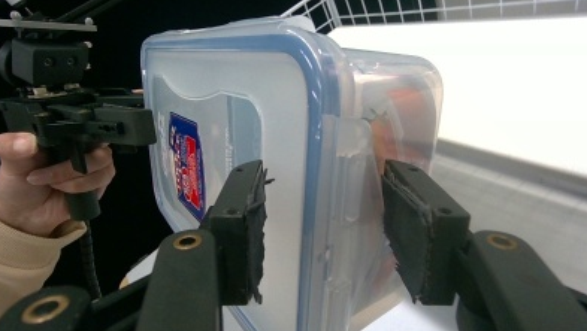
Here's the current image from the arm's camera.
Judging by depth only, is the spot at (18, 199) nearer to the viewer than the container near (235, 102)? Yes or no?

no

Judging by depth only, is the spot at (129, 91) nearer to the viewer than the spot at (300, 221)? Yes or no?

no

Estimate the camera's range to the spot at (309, 96).

about 8.4 centimetres

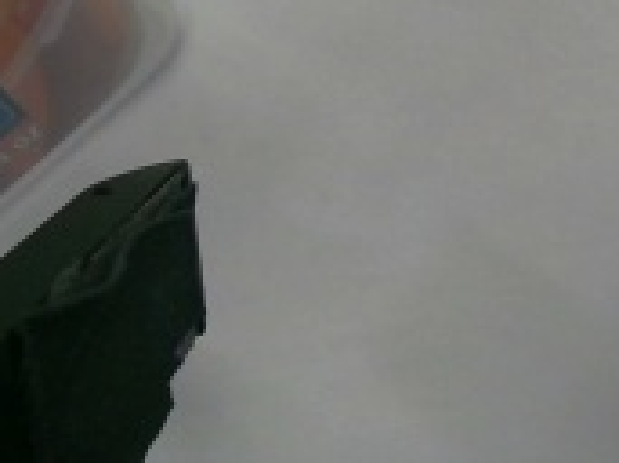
Judging by depth only, is the spot at (41, 204) nearer to the viewer than the spot at (552, 330)? Yes or no?

no

Judging by depth only, is the spot at (457, 450) nearer to the viewer than the spot at (9, 236)? Yes or no?

yes

Estimate the camera's range to the spot at (515, 175).

about 14.2 centimetres

